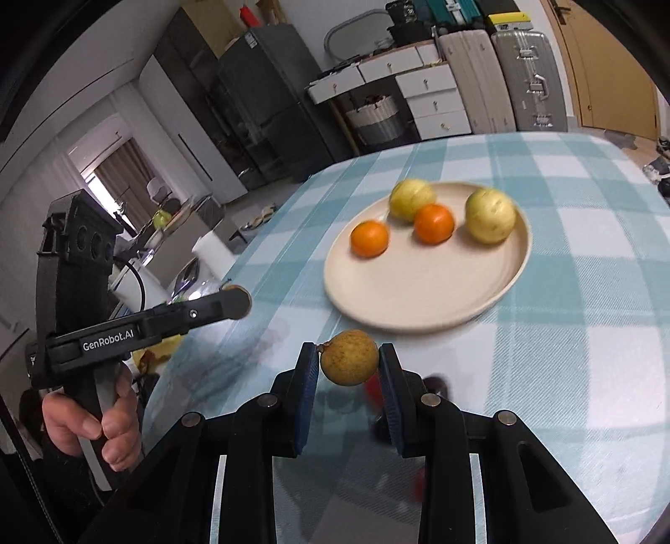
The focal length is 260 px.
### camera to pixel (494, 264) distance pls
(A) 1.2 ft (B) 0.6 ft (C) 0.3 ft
B

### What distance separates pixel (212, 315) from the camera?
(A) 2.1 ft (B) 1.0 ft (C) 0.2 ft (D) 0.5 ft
D

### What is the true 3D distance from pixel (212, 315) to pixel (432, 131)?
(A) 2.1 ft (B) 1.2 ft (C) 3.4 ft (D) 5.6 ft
D

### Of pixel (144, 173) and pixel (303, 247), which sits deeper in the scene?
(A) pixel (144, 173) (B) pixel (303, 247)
A

